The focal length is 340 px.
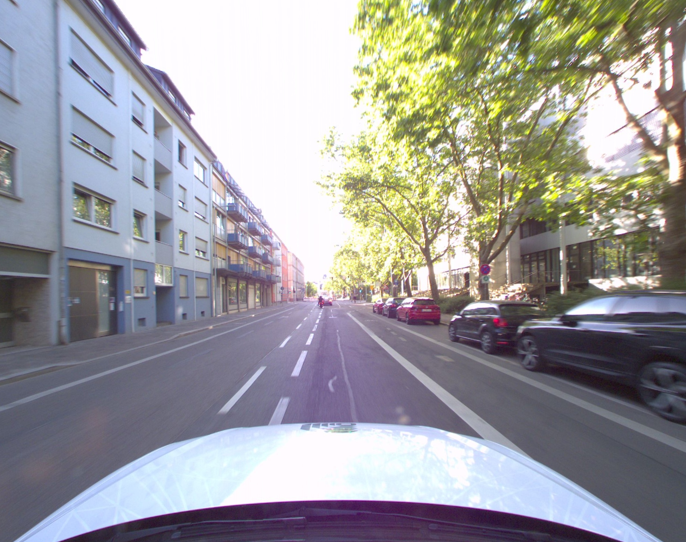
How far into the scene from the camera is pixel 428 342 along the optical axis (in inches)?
443

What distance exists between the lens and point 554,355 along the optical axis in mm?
6541

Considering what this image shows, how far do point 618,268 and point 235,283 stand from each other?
32117mm

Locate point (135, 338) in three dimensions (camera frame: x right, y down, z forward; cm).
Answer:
(-870, 278, 1352)

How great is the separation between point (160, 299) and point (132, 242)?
502cm

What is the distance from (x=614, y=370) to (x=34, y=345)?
15.3 m

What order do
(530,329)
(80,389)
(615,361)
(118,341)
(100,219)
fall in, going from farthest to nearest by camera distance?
(100,219) → (118,341) → (530,329) → (80,389) → (615,361)

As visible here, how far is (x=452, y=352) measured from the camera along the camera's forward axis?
9.37 metres

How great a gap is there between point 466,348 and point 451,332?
6.11ft

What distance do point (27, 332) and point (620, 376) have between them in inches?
612

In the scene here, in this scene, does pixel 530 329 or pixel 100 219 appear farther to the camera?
pixel 100 219

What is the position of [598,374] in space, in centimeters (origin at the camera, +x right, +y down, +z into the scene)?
(410, 166, 564)

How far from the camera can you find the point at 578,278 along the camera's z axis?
3048 centimetres

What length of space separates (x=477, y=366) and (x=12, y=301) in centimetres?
1420

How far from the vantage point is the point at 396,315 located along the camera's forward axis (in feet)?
78.2

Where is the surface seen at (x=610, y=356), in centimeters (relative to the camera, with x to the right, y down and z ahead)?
(400, 129, 530)

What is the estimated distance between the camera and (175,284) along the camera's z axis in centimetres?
1957

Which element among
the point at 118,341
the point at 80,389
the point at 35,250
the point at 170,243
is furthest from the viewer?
the point at 170,243

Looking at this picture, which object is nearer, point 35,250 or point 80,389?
point 80,389

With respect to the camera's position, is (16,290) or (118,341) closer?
(16,290)

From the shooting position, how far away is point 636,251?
1002 cm

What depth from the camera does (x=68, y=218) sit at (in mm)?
11533

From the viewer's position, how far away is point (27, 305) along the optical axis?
418 inches
